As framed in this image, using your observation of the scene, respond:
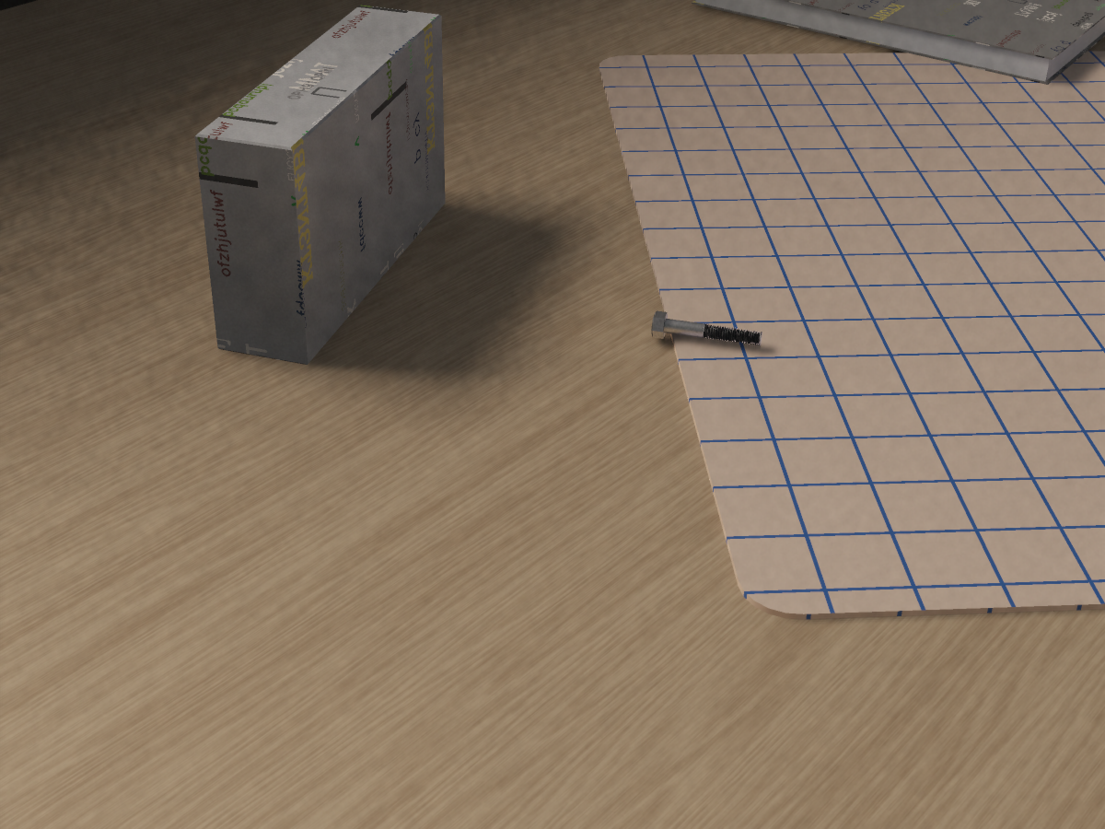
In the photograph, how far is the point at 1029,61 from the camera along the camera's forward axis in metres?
0.895

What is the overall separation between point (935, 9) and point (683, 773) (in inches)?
24.84

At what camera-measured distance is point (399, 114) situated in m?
0.679

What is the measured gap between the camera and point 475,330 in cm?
65.8

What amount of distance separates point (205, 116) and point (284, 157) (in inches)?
10.84

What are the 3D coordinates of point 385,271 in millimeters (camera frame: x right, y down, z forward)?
(-72, -61, 696)

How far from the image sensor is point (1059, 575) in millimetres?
526

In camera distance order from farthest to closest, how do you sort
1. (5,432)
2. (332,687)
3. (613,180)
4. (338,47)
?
(613,180) → (338,47) → (5,432) → (332,687)

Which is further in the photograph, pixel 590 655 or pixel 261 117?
pixel 261 117

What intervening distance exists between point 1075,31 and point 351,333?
1.638 ft

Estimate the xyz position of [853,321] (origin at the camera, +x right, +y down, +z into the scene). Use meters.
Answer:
(0.123, -0.038, 0.665)

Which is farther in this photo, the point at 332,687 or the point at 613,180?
the point at 613,180

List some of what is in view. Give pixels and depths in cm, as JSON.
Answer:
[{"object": "box", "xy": [322, 180], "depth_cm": 61.5}]

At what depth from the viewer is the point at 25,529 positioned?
540 millimetres

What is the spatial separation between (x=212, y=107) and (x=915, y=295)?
38.7 centimetres

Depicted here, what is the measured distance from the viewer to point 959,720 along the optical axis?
1.545 feet

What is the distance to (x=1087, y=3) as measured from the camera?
0.965m

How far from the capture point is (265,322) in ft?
2.057
